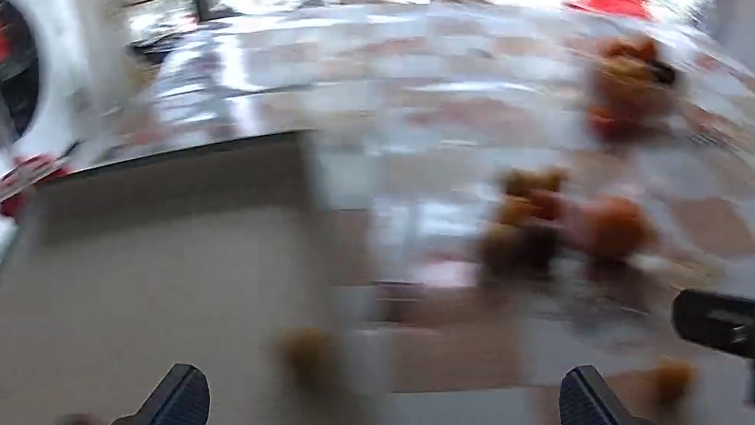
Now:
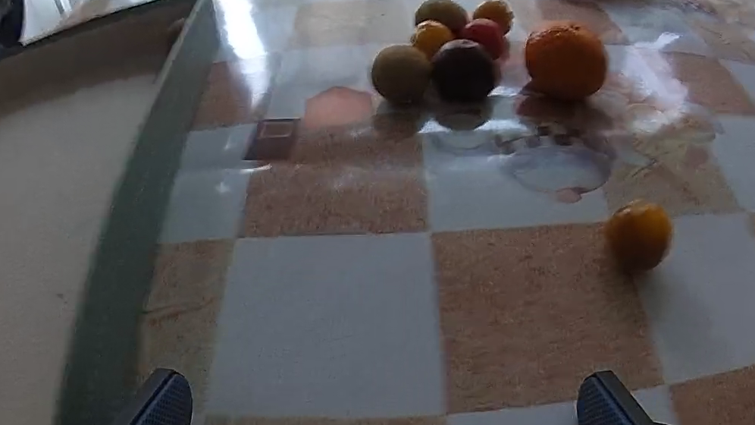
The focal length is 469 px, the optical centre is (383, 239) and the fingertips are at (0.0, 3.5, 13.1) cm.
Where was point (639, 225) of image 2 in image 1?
[673, 368]
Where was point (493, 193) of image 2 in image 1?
[567, 350]
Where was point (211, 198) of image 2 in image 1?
[359, 356]
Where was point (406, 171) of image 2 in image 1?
[504, 335]
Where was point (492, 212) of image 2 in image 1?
[568, 366]
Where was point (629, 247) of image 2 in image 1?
[667, 385]
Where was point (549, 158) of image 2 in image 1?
[603, 316]
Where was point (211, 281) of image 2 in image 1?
out of view
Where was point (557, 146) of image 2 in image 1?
[608, 305]
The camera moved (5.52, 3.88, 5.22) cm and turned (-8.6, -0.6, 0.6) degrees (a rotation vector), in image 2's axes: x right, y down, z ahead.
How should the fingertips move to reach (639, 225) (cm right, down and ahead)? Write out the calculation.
Match in image 1: (673, 368)
Lens distortion: too large to triangulate
Estimated depth ≈ 13.3 cm
Right of the camera ≈ 8.2 cm
Down from the camera ≈ -0.4 cm
From the fingertips = (right, down, depth) - fingertips = (8.2, -0.4, 13.3) - (0.0, 3.5, 13.1) = (8.2, -3.9, 0.2) cm
Between the fingers? no
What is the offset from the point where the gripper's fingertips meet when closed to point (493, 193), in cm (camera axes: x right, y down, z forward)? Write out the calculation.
Match in image 1: (567, 350)
Lens distortion: too large to triangulate
Estimated depth ≈ 16.8 cm
Right of the camera ≈ 4.1 cm
Down from the camera ≈ -1.7 cm
From the fingertips = (right, down, depth) - fingertips = (4.1, -1.7, 16.8) - (0.0, 3.5, 13.1) = (4.1, -5.2, 3.7) cm
Between the fingers? no
